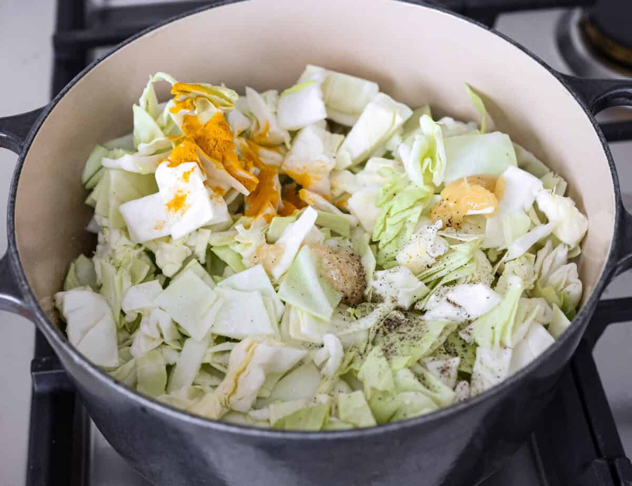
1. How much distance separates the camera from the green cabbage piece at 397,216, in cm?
52
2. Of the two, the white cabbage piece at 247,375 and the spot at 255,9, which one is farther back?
spot at 255,9
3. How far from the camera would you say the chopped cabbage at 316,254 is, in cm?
51
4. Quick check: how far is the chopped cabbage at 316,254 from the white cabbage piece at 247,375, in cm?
7
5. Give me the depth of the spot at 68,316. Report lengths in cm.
49
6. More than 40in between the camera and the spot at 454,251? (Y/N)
N
